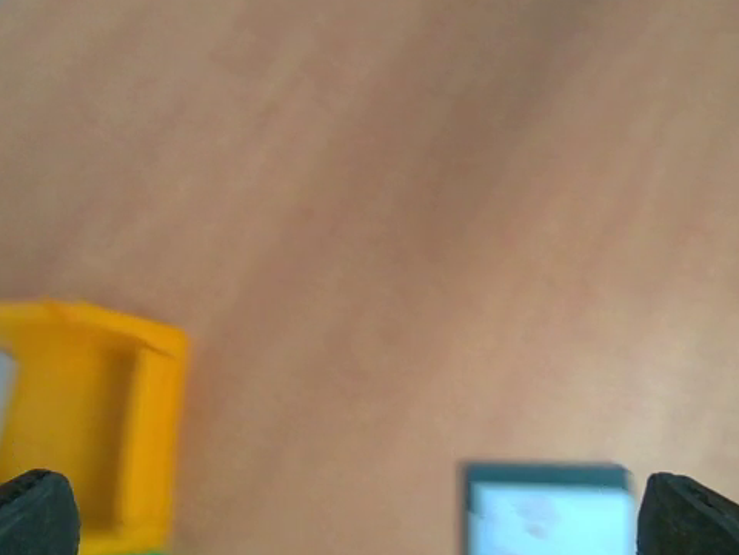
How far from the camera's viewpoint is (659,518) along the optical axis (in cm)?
8.7

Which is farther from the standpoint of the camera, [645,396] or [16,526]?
[645,396]

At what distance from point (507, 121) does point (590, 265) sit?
11.8cm

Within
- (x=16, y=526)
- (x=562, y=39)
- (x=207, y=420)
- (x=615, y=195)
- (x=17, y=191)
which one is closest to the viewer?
(x=16, y=526)

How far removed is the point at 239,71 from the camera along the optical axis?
16.71 inches

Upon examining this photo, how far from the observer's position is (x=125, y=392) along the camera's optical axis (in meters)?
0.356

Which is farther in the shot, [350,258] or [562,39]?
[562,39]

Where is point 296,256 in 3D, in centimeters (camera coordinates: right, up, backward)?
(-4.8, 1.3, -39.3)

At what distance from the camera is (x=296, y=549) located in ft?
1.131

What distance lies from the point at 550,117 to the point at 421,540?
30.0cm

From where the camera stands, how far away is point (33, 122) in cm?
39.9

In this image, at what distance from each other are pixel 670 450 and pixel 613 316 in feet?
0.298

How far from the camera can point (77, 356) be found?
0.356 m

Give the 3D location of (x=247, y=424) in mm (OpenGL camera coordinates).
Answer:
(-74, -89, -361)

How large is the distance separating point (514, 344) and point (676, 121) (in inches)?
8.40

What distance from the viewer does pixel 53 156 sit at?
0.394m

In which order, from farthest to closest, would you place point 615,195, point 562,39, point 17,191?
point 562,39, point 615,195, point 17,191

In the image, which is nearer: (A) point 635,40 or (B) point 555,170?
(B) point 555,170

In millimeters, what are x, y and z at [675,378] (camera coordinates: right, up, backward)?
(200, -66, -396)

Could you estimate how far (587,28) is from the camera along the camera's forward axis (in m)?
0.463

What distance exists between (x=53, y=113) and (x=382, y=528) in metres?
0.345

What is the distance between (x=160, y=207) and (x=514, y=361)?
0.823 feet

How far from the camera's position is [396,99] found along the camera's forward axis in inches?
16.96
